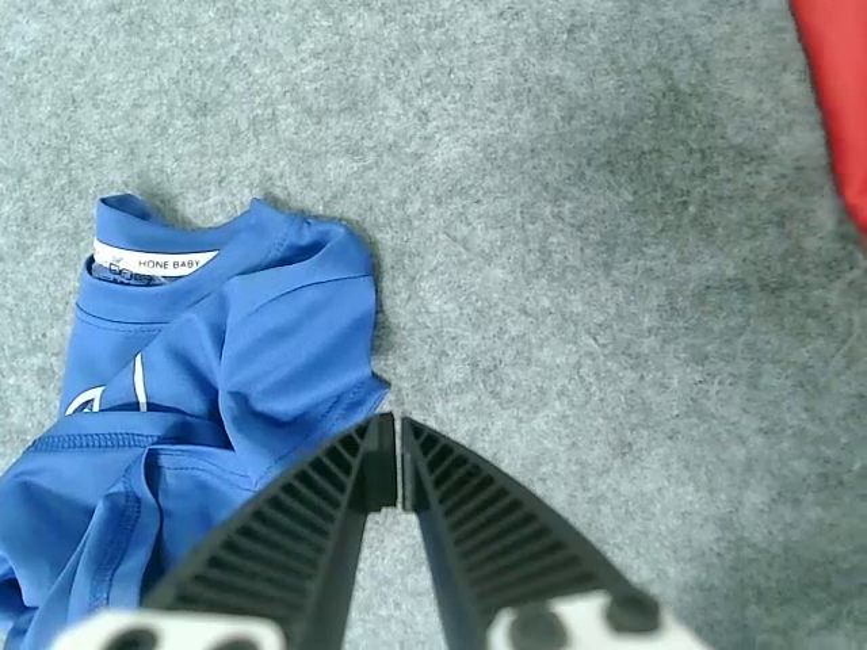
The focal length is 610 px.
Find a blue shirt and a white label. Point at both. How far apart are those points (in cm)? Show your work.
Blue shirt: pixel (212, 373), depth ≈ 28.1 cm
White label: pixel (170, 264), depth ≈ 28.8 cm
Offset in the image plane ≈ 5.5 cm
Depth offset = 28.8 - 28.1 = 0.7 cm
Straight-line distance = √(offset in the image plane² + depth offset²) = √(5.5² + 0.7²) = 5.5 cm
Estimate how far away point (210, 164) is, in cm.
29.9
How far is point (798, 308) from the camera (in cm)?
24.1
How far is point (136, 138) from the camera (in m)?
0.309
